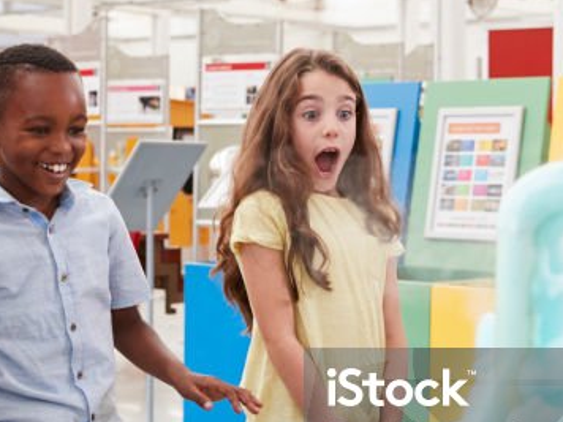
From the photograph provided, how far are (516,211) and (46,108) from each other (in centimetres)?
88

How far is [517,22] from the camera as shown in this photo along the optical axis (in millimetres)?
20884

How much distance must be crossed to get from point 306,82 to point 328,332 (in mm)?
445

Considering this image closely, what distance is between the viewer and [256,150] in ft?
8.13

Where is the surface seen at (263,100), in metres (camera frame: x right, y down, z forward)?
(-0.03, -0.20, 2.49)

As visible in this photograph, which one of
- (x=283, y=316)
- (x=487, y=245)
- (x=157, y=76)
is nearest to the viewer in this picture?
(x=283, y=316)

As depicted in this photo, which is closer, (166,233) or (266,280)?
(266,280)

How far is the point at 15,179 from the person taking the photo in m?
2.00

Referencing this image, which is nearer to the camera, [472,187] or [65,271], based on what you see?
[65,271]

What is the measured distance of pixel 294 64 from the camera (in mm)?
2489

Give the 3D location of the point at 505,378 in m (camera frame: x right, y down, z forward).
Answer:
(0.21, 0.16, 1.31)

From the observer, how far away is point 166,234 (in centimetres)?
1117

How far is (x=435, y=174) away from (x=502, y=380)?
3112 mm

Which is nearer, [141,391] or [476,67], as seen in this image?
[141,391]

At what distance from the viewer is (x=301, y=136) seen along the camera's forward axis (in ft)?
8.05

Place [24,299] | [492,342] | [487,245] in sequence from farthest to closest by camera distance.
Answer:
1. [487,245]
2. [24,299]
3. [492,342]

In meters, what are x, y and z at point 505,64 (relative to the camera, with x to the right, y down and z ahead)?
(1.32, -0.87, 8.42)

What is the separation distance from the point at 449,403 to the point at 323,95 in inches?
25.3

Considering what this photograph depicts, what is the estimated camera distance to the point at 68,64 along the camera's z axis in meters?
2.03

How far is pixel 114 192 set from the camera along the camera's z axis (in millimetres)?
6042

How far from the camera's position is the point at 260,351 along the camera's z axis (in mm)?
2434

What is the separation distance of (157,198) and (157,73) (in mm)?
4707

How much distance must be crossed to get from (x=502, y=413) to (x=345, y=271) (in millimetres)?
1100
